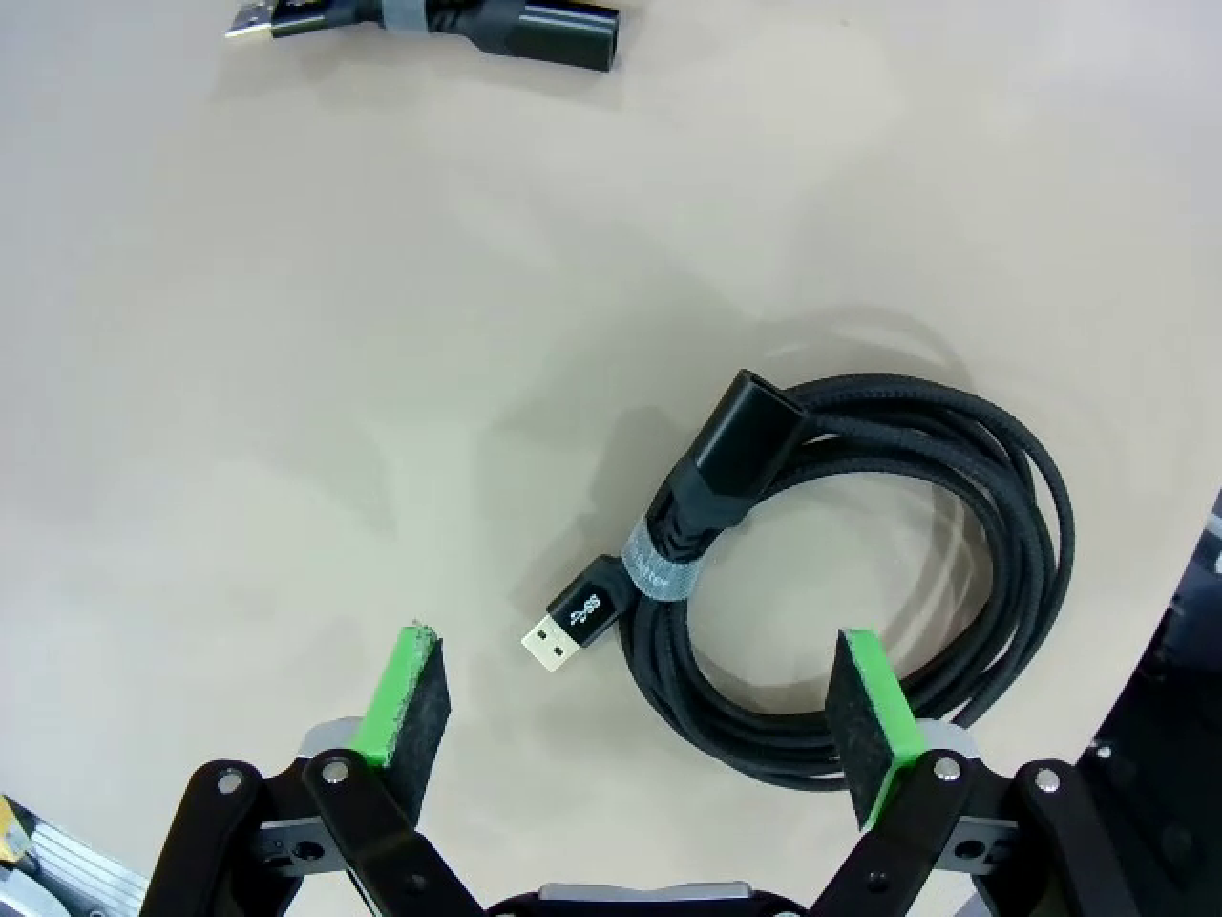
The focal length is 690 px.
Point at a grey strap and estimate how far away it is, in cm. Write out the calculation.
Location: (669, 581)
Edges: (627, 545), (691, 589)
Size in the image = sqrt((691 - 627)^2 + (589 - 545)^2) = 78 px
Physical size ≈ 1.9 cm
Depth = focal length * physical size / size in the image = 690 * 1.9 / 78 = 16.8 cm
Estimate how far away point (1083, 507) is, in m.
0.180
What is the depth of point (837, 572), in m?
0.184
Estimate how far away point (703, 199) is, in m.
0.153
